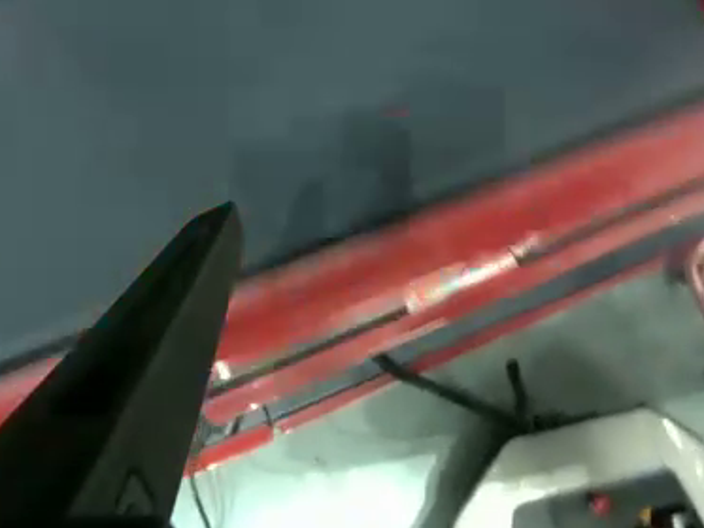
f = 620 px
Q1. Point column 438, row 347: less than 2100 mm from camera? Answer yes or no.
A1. Yes.

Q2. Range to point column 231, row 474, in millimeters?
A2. Around 1092 mm.

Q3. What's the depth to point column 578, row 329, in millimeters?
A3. That's 1123 mm.

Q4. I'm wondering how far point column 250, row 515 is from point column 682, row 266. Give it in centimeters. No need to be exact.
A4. approx 92 cm

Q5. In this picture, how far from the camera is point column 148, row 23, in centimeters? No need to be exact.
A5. Point column 148, row 23 sits about 25 cm away.

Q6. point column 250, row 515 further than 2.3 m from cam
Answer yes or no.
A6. No.

